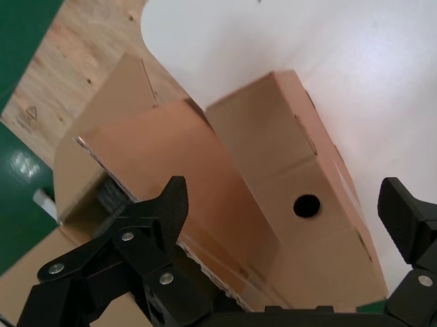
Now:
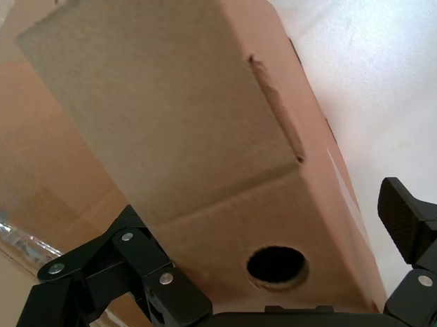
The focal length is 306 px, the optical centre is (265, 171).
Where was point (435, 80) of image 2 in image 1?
[411, 113]
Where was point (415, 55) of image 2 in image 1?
[395, 97]
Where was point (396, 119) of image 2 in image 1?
[386, 142]
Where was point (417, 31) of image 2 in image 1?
[394, 81]
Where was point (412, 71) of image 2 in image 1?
[393, 107]
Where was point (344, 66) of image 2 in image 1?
[345, 106]
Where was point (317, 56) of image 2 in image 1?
[326, 100]
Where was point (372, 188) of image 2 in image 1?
[373, 195]
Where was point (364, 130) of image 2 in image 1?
[363, 151]
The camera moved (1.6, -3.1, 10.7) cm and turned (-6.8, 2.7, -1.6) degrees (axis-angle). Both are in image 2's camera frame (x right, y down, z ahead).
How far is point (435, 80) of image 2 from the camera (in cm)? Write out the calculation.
Match in image 1: (411, 113)
Lens distortion: small
Corrected for the turn = (411, 113) rotated by (6.8, -2.7, 1.6) degrees = (400, 80)
Shift in x = 400 - 435 = -35 px
Pixels from centre = 400 - 265 = 135 px
Depth = (focal length * move right - pixels from centre * move ahead) / shift = (306 * 1.6 - 135 * 10.7) / (-35) = (489.6 - 1444.5) / (-35) = -954.9 / (-35) = 27.3 cm
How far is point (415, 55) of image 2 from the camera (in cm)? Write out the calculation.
Match in image 1: (395, 97)
Lens distortion: small
Corrected for the turn = (395, 97) rotated by (6.8, -2.7, 1.6) degrees = (385, 63)
Shift in x = 385 - 415 = -30 px
Pixels from centre = 385 - 265 = 120 px
Depth = (focal length * move right - pixels from centre * move ahead) / shift = (306 * 1.6 - 120 * 10.7) / (-30) = (489.6 - 1284) / (-30) = -794.4 / (-30) = 26.5 cm
